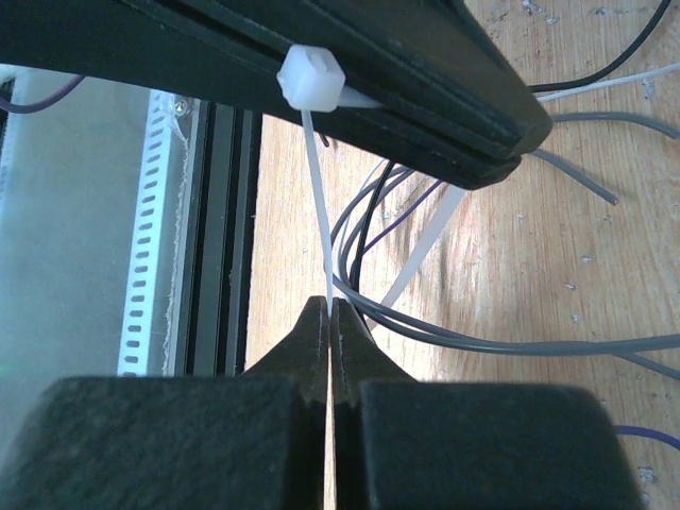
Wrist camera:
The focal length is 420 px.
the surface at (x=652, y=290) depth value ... 13.7 cm
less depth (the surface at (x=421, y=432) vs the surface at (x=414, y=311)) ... the surface at (x=421, y=432)
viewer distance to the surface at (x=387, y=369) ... 8.3 cm
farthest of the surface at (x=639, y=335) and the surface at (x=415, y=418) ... the surface at (x=639, y=335)
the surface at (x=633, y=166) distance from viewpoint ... 14.7 cm
